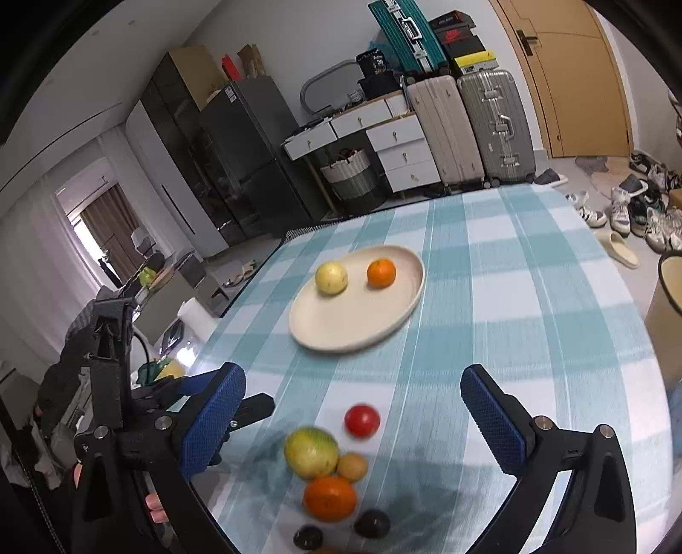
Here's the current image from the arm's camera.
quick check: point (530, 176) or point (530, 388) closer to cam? In this photo, of point (530, 176) and point (530, 388), the one closer to the camera is point (530, 388).
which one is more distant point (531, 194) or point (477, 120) Of the two, point (531, 194) and point (477, 120), the farther is point (477, 120).
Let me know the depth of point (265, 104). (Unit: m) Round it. From the viewpoint of this photo, point (265, 104) is 1.65 m away.
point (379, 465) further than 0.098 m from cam yes
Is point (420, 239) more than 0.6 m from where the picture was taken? no
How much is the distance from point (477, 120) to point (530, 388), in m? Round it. The distance of point (477, 120) from point (530, 388) is about 1.57 m.
